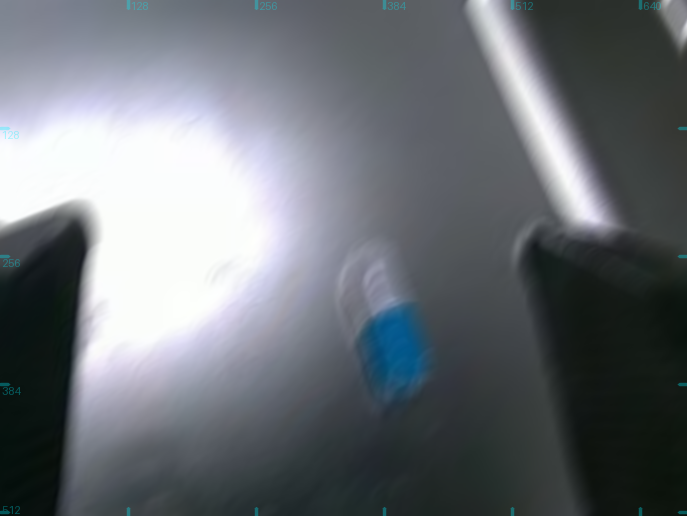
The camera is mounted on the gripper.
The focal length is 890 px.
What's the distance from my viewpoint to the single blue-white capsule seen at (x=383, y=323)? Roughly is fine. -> about 139 millimeters
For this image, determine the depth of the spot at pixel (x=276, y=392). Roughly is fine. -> about 135 millimeters
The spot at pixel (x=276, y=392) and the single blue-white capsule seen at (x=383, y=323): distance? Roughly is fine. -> about 19 millimeters
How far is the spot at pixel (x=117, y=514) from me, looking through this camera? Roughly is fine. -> about 126 millimeters
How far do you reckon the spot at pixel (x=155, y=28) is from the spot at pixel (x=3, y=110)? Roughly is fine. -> about 31 millimeters
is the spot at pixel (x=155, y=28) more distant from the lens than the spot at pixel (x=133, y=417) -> yes
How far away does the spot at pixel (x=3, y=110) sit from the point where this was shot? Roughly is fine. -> about 146 millimeters
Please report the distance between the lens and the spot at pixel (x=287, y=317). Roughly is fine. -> about 140 millimeters
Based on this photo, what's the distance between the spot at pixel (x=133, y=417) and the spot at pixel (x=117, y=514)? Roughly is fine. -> about 14 millimeters
